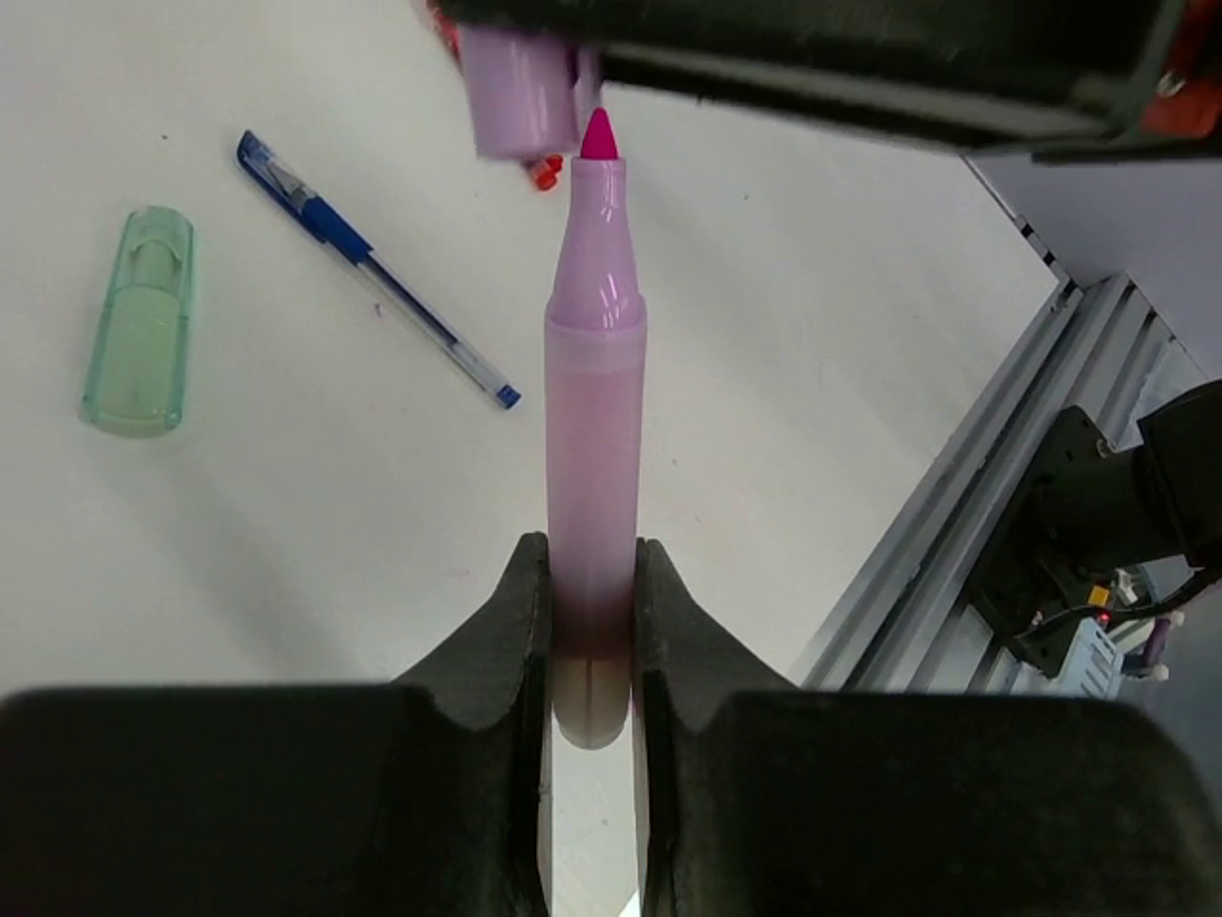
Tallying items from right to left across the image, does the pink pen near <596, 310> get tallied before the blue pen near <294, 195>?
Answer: Yes.
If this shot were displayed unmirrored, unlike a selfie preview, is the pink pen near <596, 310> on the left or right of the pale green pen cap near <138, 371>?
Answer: Right.
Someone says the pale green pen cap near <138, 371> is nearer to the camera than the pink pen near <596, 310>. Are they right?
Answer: No.
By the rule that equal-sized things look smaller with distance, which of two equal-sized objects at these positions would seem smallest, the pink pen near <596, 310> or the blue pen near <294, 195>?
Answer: The blue pen.
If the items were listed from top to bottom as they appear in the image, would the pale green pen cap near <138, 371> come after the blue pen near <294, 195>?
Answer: Yes.
